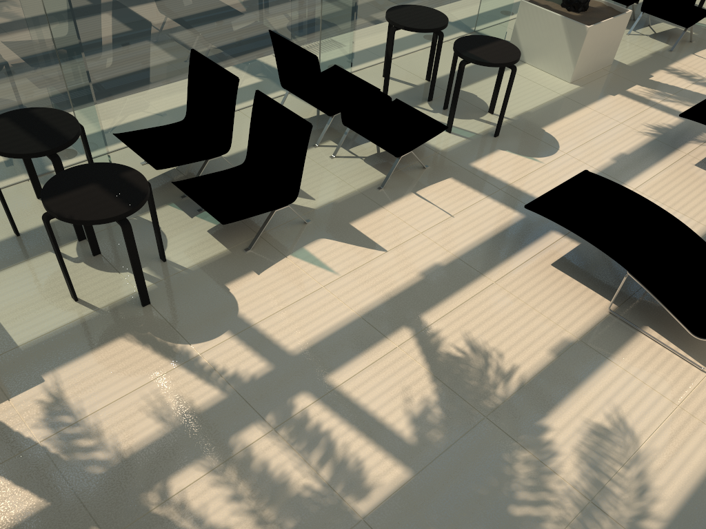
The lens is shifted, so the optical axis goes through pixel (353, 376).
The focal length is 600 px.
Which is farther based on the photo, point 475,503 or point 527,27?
point 527,27

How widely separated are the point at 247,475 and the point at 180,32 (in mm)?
4274

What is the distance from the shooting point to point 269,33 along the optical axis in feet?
20.0

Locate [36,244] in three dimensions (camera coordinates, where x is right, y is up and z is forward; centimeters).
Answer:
(-251, 105, 477)

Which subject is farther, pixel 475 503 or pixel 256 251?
pixel 256 251

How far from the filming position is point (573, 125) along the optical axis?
677cm

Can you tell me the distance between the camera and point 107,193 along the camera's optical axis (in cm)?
399

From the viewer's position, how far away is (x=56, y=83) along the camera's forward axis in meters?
4.99

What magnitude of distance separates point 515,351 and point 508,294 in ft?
2.06

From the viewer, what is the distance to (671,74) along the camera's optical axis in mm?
7889

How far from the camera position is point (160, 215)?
16.8ft

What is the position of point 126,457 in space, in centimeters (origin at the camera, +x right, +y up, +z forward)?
(-135, -49, 359)

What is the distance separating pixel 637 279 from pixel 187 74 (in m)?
4.48

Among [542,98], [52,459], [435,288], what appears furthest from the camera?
[542,98]

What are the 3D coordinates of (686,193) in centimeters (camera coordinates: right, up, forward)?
(334, 183, 601)

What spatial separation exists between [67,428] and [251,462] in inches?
45.6

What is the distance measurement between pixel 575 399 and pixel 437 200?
2427mm

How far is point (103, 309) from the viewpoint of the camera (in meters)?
4.37

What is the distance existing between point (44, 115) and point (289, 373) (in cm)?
278

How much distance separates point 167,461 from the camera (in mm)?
3600

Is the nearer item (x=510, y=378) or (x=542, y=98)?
(x=510, y=378)

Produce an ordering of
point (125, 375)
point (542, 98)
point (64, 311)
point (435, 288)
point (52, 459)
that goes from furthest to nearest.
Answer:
point (542, 98) → point (435, 288) → point (64, 311) → point (125, 375) → point (52, 459)

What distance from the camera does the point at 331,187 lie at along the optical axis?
5.60m
